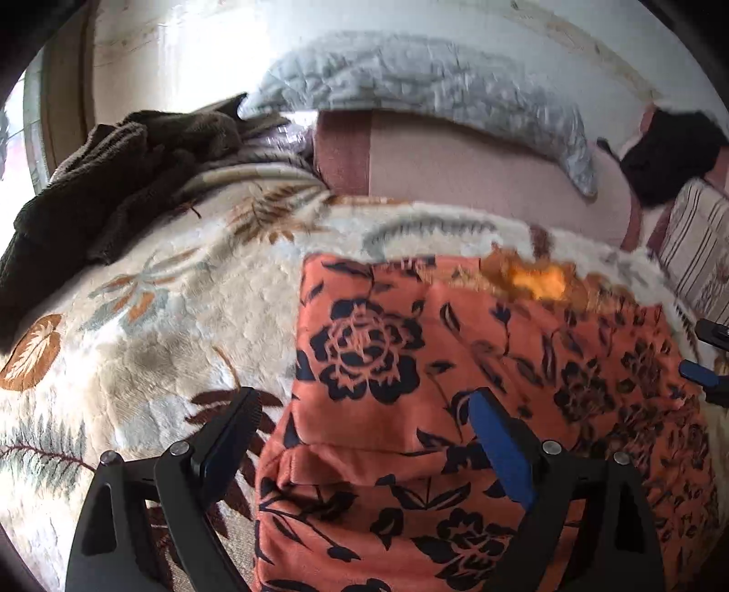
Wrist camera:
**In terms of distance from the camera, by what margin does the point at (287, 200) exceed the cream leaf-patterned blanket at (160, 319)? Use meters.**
0.179

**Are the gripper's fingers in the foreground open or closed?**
Open

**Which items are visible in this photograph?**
The items in view are an orange-red floral fabric item, a cream leaf-patterned blanket, a grey quilted cloth, dark cloths, a pink cushioned object, a striped cushion and dark gripper fingers.

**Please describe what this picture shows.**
The picture shows an orange-red fabric item with a dark floral pattern lying on a leaf-patterned cover in front of a gripper, with other cloths and cushions behind it.

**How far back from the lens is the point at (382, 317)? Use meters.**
0.184

